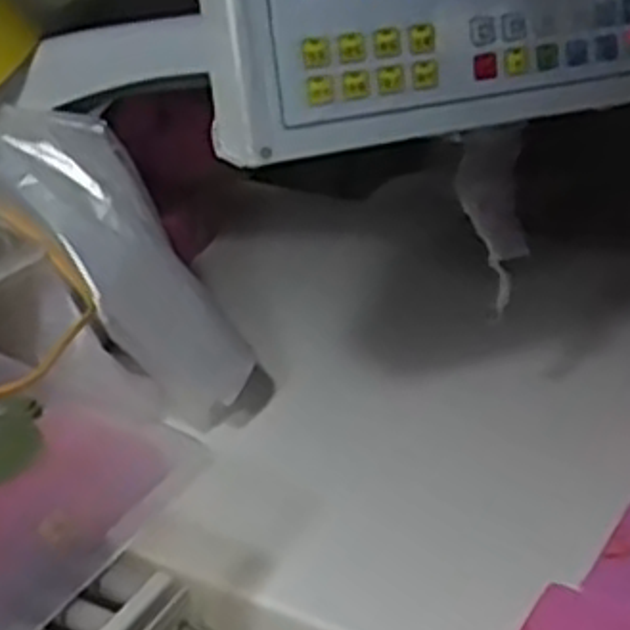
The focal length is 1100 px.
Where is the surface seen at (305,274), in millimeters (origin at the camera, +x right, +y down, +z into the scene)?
(-7, -31, 838)

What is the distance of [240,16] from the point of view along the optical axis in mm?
482

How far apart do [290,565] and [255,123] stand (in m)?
0.229

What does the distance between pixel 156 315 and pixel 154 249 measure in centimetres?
4.1

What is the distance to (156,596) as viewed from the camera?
0.550m

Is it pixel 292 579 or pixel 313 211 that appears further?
pixel 313 211

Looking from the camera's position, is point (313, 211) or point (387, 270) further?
point (313, 211)

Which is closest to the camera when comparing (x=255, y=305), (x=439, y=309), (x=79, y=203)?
(x=79, y=203)

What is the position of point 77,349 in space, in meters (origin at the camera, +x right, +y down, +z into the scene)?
(-0.140, 0.020, 0.658)

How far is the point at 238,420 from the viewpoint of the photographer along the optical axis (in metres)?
0.689

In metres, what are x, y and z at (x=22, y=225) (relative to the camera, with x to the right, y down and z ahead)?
(-0.167, -0.052, 0.635)

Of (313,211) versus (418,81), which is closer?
(418,81)

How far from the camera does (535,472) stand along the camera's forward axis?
2.172ft

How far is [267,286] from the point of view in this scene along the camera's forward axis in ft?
2.762

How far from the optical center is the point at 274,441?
64.1 cm

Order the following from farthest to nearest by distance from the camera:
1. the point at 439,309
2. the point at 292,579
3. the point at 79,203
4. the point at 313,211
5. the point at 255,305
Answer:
1. the point at 313,211
2. the point at 255,305
3. the point at 439,309
4. the point at 79,203
5. the point at 292,579

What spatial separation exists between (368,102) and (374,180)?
18.12 inches

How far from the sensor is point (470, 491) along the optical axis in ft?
2.153

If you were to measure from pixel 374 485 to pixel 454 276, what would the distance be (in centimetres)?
17.9

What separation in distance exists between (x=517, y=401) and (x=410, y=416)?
6.9 cm

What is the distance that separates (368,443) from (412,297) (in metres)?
0.125

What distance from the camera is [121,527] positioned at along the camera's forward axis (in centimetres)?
59.3

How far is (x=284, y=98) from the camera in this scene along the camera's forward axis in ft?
1.631
